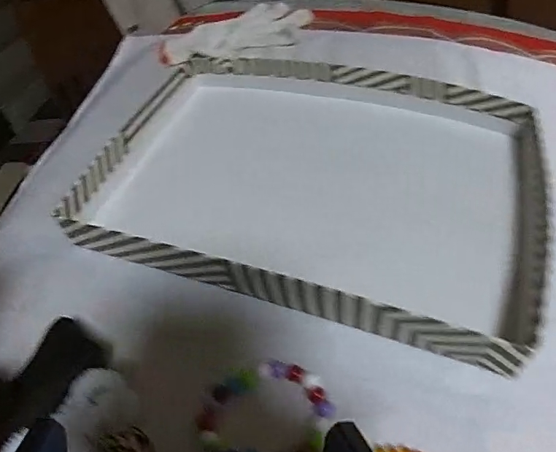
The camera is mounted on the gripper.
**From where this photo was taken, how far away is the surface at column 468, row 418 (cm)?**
roughly 21.2 centimeters

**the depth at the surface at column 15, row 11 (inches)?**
roughly 37.1 inches

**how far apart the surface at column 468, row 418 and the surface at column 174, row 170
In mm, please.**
roughly 288 millimeters

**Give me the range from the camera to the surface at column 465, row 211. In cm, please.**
roughly 30.2 centimeters

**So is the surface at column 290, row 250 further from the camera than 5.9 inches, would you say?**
yes

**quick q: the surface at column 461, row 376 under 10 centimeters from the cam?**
no

